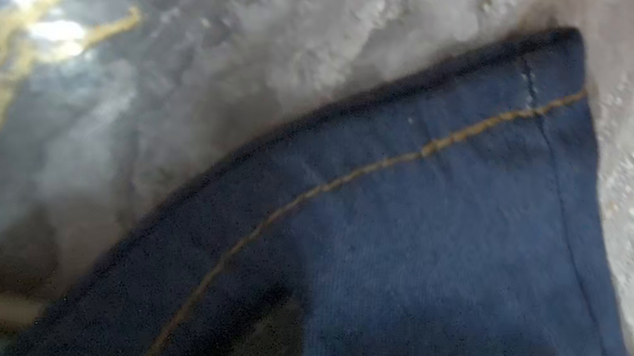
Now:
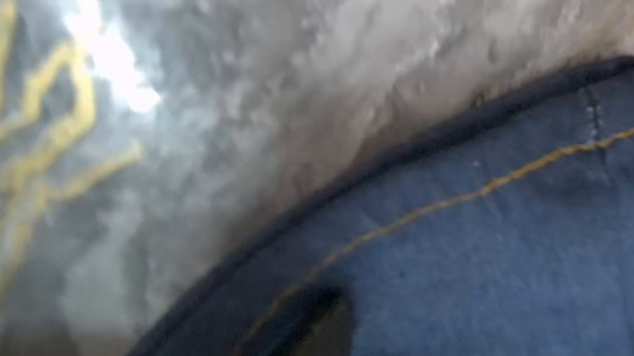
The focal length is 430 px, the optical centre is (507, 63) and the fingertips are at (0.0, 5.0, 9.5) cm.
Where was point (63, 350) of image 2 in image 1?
[39, 234]
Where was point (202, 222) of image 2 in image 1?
[199, 105]
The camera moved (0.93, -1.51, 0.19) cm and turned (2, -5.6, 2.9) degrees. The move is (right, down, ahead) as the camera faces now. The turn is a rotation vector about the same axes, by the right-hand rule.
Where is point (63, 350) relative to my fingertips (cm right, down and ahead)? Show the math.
Match in image 1: (39, 234)
Lens distortion: small
Corrected for the turn = (39, 234) rotated by (-2, 5.6, -2.9) degrees = (125, 256)
Disparity in y = 256 − 350 = -94 px
Pixels from centre = 256 − 63 = 193 px
Depth = (focal length × move down − pixels from centre × move ahead) ÷ disparity = (430 × (-1.51) − 193 × 0.19) ÷ (-94) = (-649.3 − 36.67) ÷ (-94) = -685.97 ÷ (-94) = 7.3 cm
Right of the camera ≈ -7.6 cm
Down from the camera ≈ 4.6 cm
From the fingertips = (right, down, depth) − fingertips = (-7.6, 4.6, 7.3) − (0.0, 5.0, 9.5) = (-7.6, -0.4, -2.2) cm
If I closed now, would that point be between the fingertips? no
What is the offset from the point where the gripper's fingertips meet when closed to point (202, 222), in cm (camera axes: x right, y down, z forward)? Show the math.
Match in image 1: (199, 105)
Lens distortion: small
Corrected for the turn = (199, 105) rotated by (-2, 5.6, -2.9) degrees = (260, 131)
Disparity in y = 131 − 222 = -91 px
Pixels from centre = 131 − 63 = 68 px
Depth = (focal length × move down − pixels from centre × move ahead) ÷ disparity = (430 × (-1.51) − 68 × 0.19) ÷ (-91) = (-649.3 − 12.92) ÷ (-91) = -662.22 ÷ (-91) = 7.3 cm
Right of the camera ≈ -5.1 cm
Down from the camera ≈ 2.5 cm
From the fingertips = (right, down, depth) − fingertips = (-5.1, 2.5, 7.3) − (0.0, 5.0, 9.5) = (-5.1, -2.5, -2.2) cm
If I closed now, would that point be between the fingertips? no
